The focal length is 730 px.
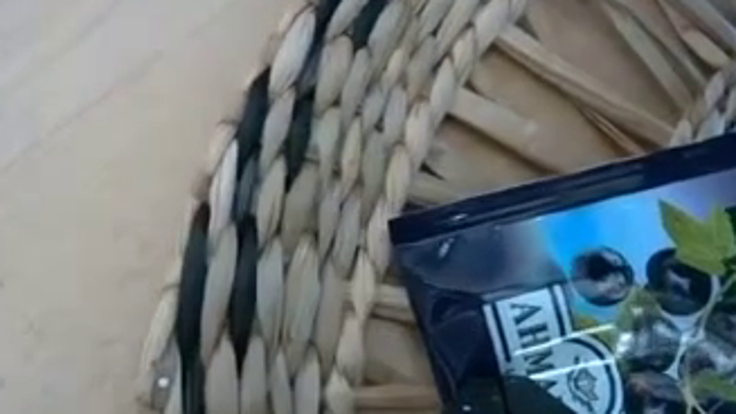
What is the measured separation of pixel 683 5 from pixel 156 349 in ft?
0.362

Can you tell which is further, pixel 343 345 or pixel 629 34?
pixel 629 34

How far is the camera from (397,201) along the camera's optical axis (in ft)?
0.368

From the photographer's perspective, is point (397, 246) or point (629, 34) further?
point (629, 34)

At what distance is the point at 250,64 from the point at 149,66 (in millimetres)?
14

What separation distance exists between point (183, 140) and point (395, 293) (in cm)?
3.8

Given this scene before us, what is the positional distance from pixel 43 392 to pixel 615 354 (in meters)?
0.079

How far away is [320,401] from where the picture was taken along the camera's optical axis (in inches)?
4.00

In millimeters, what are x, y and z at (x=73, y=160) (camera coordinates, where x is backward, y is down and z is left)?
(-102, -6, 40)

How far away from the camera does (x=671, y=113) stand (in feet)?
0.422

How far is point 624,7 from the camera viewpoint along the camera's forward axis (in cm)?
13.2

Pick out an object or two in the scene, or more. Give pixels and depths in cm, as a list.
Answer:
- dark blue tea sachet [716,352]: 10.6 cm

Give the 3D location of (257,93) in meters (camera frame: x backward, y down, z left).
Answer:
(-0.112, -0.017, 0.016)

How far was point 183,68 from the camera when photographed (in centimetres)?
11.0

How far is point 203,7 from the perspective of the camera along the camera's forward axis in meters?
0.113

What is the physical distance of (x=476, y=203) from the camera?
11.2 cm

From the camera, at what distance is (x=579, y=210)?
0.367 feet
